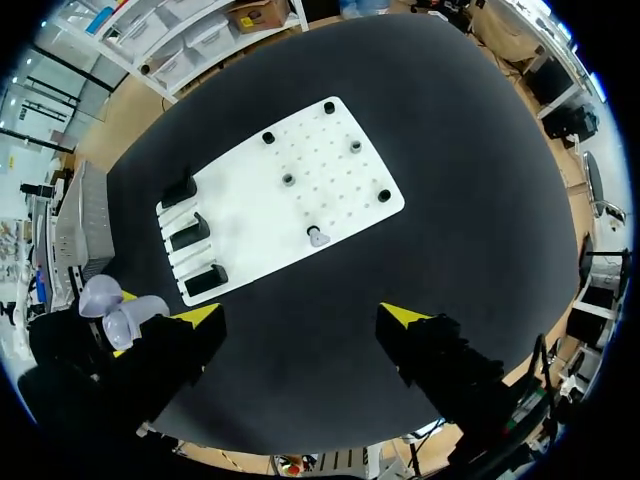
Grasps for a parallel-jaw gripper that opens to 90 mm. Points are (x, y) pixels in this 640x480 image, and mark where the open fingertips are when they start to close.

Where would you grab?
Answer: [[213, 280], [244, 261]]

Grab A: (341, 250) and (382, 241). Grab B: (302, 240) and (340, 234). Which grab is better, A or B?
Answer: B

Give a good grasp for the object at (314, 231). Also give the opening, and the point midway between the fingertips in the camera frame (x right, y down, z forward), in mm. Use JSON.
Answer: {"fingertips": [[315, 257], [326, 220]], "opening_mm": 37, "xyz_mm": [13, 6, 207]}

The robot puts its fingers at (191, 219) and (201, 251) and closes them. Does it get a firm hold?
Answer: Yes

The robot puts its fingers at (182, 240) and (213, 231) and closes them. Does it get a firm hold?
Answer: No

